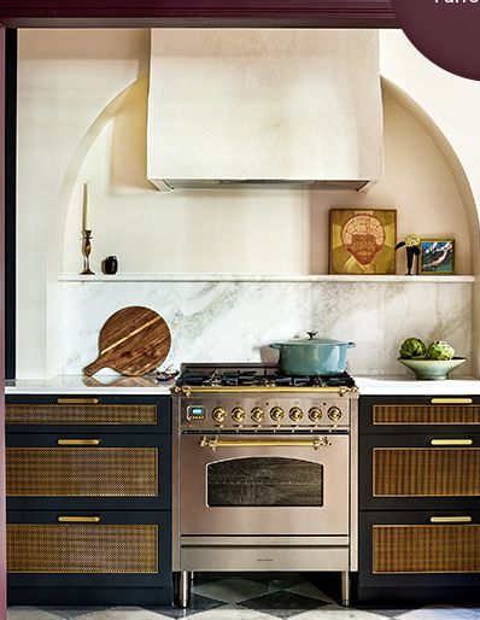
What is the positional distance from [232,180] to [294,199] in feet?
1.69

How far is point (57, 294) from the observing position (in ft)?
16.7

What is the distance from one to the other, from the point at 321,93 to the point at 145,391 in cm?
156

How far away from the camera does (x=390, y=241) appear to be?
513cm

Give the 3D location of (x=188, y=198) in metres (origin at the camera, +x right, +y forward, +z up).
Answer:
(-0.25, 5.17, 0.55)

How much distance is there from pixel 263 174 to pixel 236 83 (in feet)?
1.39

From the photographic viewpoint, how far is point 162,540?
444 centimetres

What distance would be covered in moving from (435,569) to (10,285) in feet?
7.61

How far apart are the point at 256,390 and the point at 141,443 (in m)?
0.54

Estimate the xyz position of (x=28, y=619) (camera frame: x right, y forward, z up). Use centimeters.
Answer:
(-87, 433, -128)

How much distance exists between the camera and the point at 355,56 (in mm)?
4703

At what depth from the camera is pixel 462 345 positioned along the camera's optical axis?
16.8ft

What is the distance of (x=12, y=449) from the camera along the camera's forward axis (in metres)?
4.43

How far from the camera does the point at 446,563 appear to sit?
4.44m

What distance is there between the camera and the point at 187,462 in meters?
4.44

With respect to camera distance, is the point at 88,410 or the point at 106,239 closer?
the point at 88,410

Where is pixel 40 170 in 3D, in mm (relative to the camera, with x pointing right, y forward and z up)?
(-930, 4886, 650)

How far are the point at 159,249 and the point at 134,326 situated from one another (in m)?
0.40

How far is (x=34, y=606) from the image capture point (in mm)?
4498
